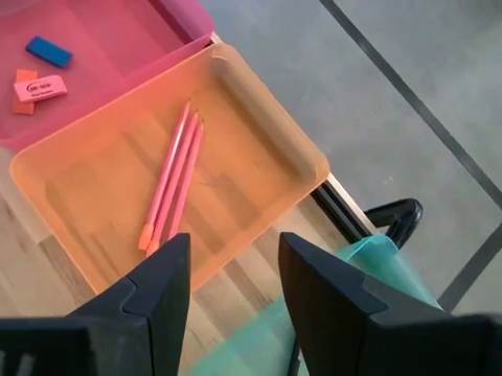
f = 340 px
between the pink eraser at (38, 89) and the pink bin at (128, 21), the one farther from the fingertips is the pink bin.
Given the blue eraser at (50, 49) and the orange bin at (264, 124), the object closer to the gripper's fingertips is the orange bin.
